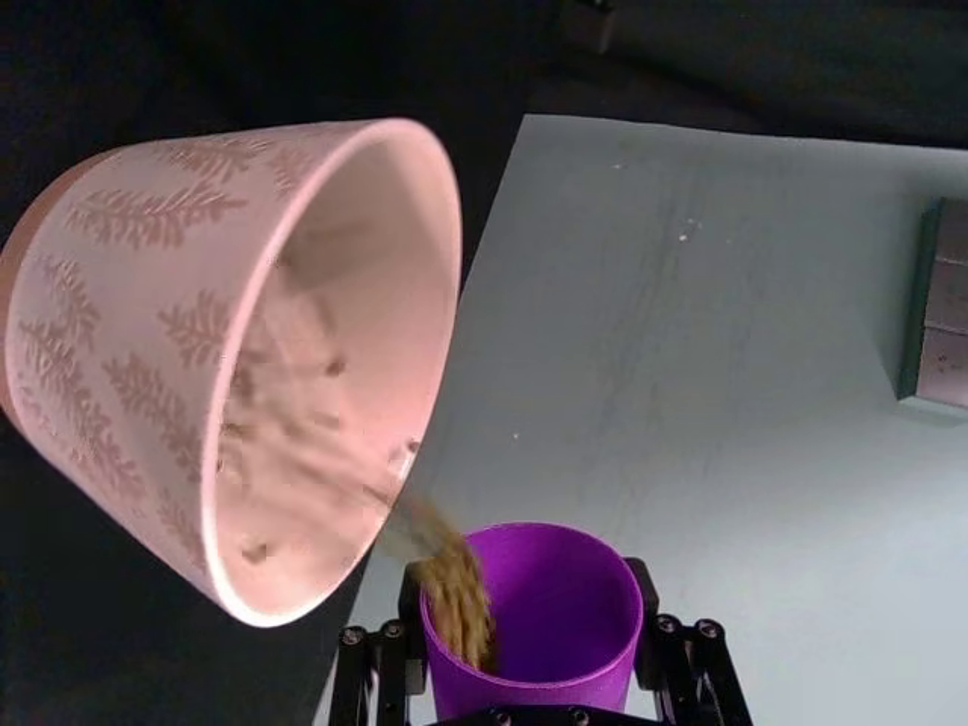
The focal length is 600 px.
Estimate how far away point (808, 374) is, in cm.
73.2
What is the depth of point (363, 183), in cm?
17.5
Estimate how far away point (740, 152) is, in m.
0.821
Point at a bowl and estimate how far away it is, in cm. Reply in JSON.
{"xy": [129, 289], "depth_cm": 11.4}
